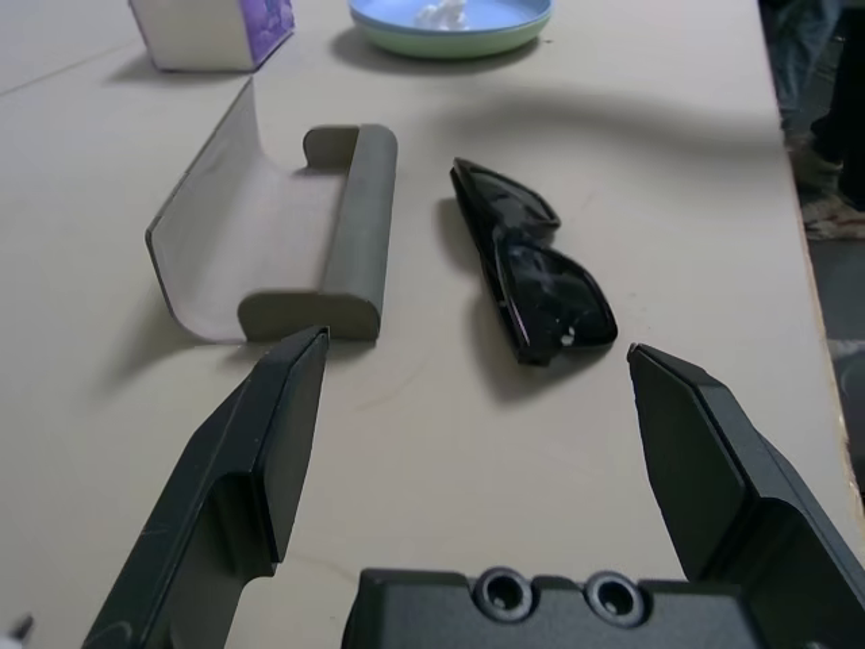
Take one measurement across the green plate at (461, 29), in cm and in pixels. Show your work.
Physical span ≈ 16.2 cm
Edge pixels: (360, 29), (541, 29)
Apparent span = 541 - 360 = 181 px
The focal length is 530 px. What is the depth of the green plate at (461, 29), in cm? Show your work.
Distance = focal length · physical span / apparent span = 530 · 16.2 / 181 = 47.4 cm
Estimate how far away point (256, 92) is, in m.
0.423
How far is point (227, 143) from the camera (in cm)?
26.0
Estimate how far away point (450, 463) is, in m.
0.191
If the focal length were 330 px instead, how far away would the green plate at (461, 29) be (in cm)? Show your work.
Distance = focal length · physical span / apparent span = 330 · 16.2 / 181 = 29.5 cm
